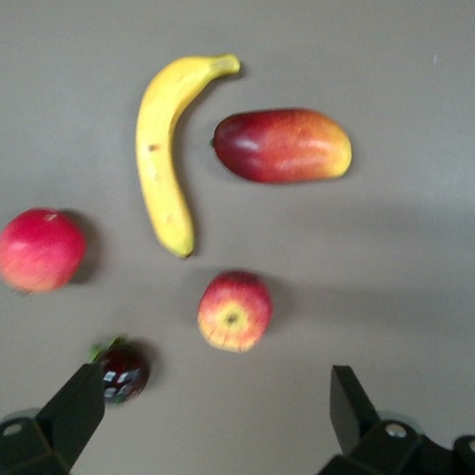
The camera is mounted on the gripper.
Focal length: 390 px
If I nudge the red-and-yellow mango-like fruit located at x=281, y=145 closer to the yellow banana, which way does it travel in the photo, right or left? left
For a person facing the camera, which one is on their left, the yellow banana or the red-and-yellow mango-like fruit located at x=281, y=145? the red-and-yellow mango-like fruit
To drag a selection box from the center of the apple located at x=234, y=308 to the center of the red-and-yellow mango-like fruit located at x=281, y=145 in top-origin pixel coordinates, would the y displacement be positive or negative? negative
